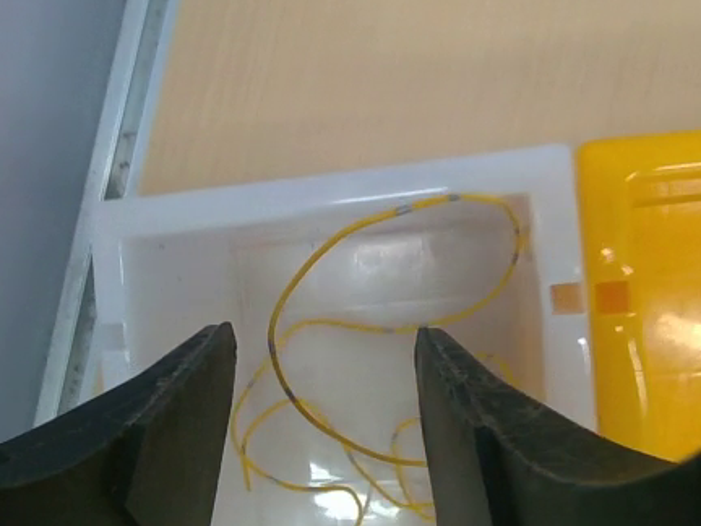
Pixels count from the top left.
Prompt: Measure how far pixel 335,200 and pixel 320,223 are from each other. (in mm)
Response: around 9 mm

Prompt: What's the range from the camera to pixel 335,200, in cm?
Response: around 15.1 cm

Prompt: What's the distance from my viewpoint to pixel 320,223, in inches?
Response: around 6.2 in

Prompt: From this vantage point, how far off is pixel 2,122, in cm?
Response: around 24.1 cm

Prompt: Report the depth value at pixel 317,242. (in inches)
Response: around 9.0 in

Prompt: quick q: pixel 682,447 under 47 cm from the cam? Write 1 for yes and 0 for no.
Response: 1

